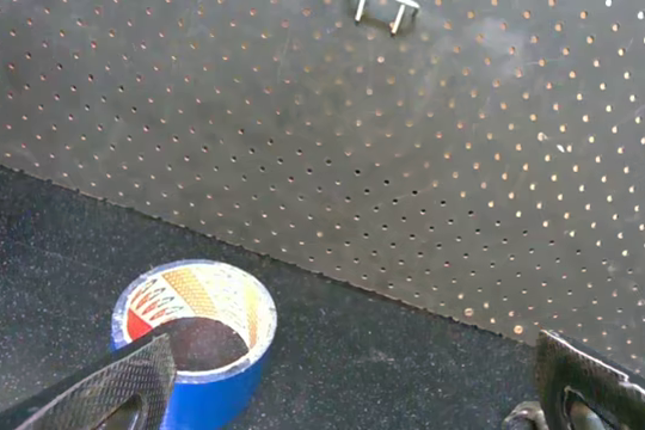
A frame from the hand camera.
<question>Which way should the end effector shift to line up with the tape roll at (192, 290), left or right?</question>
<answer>Left.</answer>
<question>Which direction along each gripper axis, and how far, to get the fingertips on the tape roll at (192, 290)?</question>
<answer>Left 4.3 inches, down 3.5 inches, forward 5.1 inches.</answer>
